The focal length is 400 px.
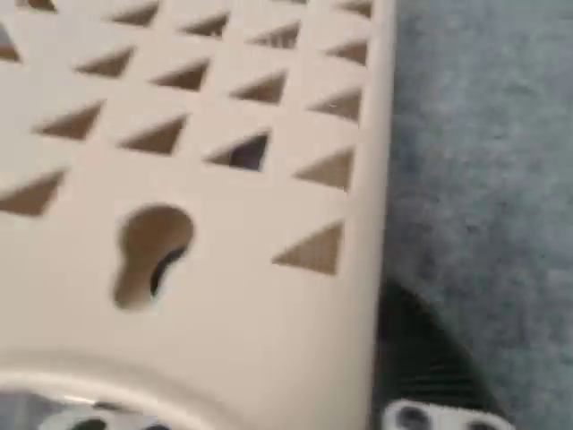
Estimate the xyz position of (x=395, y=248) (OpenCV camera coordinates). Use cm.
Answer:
(3.6, 1.2, 14.6)

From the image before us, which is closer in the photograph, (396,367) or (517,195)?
(396,367)

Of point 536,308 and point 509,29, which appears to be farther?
point 509,29

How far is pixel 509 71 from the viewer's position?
0.188 metres

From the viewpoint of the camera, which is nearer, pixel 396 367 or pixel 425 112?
pixel 396 367

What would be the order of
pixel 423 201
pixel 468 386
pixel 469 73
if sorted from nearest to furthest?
pixel 468 386 < pixel 423 201 < pixel 469 73

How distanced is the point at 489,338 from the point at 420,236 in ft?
0.133

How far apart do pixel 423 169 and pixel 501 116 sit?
0.155 feet

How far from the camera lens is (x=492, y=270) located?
0.476ft

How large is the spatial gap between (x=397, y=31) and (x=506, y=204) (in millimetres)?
98

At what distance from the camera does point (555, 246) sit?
0.494 feet

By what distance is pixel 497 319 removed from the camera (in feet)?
0.452

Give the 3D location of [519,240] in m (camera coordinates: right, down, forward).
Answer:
(0.083, 0.009, 0.151)

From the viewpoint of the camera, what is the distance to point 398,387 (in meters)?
0.082

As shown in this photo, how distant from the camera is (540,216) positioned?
156 mm

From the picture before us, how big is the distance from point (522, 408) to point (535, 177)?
0.288ft

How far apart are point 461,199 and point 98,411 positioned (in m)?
0.137

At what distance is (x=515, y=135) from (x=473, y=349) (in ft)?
0.307

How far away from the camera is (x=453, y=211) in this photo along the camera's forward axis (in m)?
0.154

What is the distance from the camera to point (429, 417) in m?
0.075

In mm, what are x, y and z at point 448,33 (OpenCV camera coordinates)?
(74, -88, 196)

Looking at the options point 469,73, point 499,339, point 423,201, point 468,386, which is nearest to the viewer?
point 468,386

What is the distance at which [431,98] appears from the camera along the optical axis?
178 mm
